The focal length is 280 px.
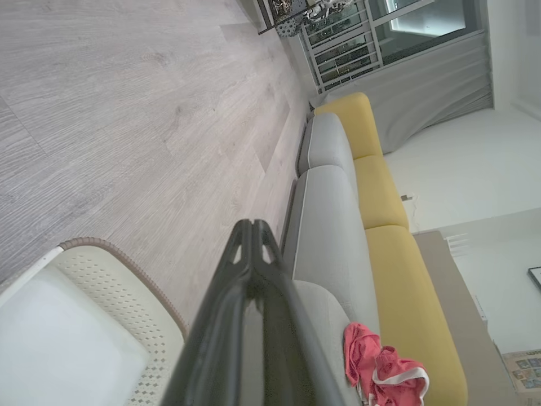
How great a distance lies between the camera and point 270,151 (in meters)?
1.675

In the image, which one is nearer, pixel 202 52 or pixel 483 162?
pixel 202 52

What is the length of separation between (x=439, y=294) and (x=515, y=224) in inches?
44.02

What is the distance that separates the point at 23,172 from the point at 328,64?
407.1 centimetres

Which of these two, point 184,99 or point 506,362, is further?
point 506,362

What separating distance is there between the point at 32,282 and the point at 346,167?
1.960m

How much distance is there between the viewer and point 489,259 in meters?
2.337

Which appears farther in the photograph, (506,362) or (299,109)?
(299,109)

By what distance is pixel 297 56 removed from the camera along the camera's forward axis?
362.4 cm

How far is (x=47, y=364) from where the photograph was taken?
35.9 cm

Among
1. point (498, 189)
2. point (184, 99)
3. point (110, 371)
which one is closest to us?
point (110, 371)

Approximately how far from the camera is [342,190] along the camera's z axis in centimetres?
165.0

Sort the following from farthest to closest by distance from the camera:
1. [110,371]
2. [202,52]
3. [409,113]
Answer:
[409,113] → [202,52] → [110,371]

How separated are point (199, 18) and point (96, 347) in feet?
4.330

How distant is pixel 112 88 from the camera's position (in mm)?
649

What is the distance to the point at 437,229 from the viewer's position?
239.1 centimetres

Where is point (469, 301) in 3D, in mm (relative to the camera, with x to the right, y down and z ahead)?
(1236, 612, 1741)

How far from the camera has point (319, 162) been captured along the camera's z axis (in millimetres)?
2024

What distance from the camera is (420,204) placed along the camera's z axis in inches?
107.17

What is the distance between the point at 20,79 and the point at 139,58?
1.221 feet

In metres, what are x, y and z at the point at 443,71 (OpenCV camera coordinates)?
(2.215, -1.681, 3.493)

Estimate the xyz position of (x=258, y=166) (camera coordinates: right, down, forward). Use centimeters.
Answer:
(-6.4, -19.2, 143.7)

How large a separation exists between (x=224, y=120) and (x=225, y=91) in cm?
17.8
